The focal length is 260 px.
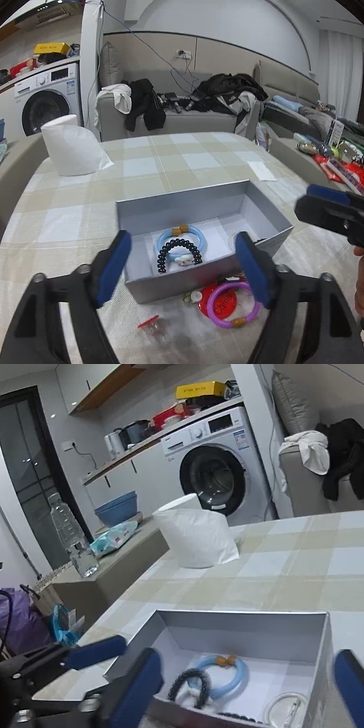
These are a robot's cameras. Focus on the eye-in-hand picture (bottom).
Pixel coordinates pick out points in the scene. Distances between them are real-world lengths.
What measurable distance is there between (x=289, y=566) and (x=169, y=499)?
1.60m

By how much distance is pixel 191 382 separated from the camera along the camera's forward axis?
1.88m

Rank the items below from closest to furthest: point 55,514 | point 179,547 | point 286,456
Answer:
point 179,547, point 55,514, point 286,456

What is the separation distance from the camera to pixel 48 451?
6.837ft

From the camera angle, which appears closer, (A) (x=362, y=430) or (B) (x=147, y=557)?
(B) (x=147, y=557)

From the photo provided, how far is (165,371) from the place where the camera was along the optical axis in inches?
76.59

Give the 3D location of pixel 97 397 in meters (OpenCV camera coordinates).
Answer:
(-0.939, -1.480, 2.191)

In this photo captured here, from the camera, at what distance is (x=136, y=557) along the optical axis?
64.0 cm

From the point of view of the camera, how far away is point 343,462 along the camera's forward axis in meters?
1.01

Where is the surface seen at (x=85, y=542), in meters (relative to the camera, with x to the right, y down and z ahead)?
(-0.242, -0.014, 0.611)

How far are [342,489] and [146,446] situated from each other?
1.39 meters

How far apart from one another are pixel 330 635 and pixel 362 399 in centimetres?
175.2

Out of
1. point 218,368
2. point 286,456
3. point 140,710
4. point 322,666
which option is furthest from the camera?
point 218,368

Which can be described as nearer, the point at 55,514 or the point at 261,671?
the point at 261,671

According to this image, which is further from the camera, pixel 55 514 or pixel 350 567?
pixel 55 514

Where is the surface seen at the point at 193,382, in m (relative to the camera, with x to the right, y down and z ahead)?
(0.002, -1.388, 1.868)

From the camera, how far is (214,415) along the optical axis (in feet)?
4.51

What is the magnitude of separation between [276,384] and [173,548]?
1.23 meters

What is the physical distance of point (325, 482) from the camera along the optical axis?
1.01m

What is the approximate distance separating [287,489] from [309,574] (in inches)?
38.43

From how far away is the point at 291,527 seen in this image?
0.48 meters

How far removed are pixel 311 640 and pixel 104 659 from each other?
180mm

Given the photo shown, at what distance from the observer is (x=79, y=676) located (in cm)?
33.3
